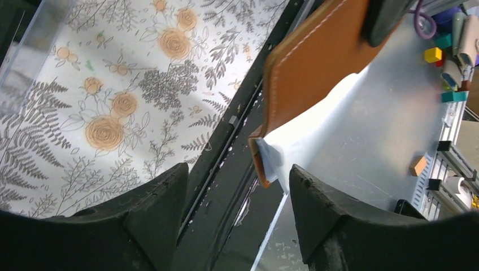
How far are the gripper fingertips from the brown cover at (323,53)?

Around 0.086 metres.

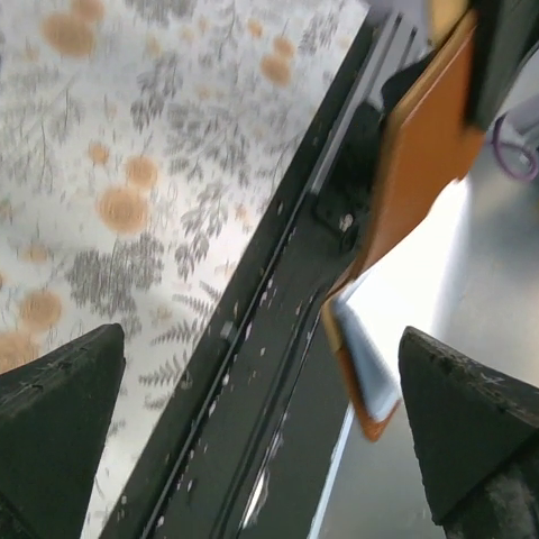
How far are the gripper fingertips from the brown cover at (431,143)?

Around 0.075 metres.

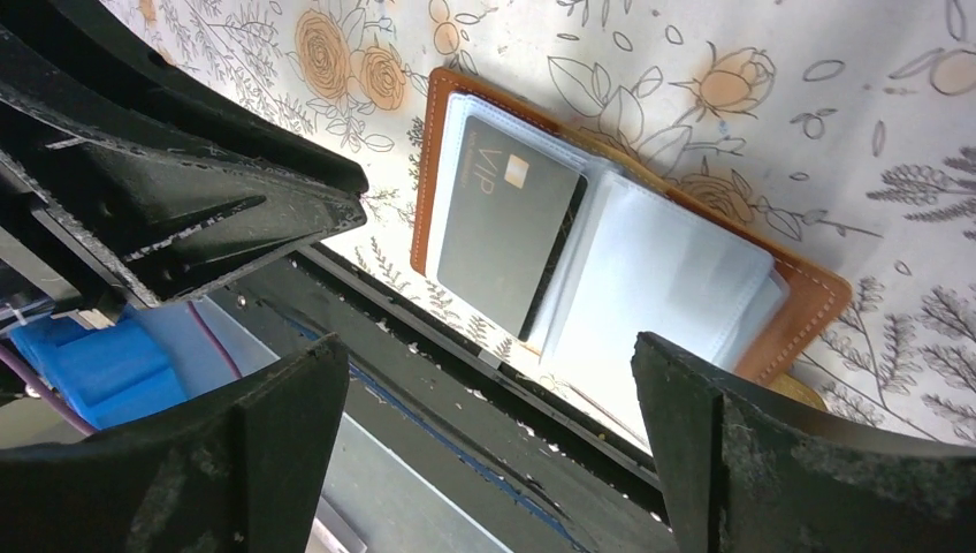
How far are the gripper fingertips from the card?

Around 0.064 metres.

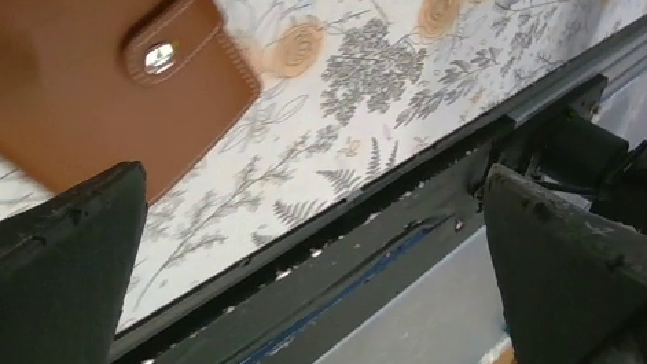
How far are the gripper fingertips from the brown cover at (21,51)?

Around 0.083 metres.

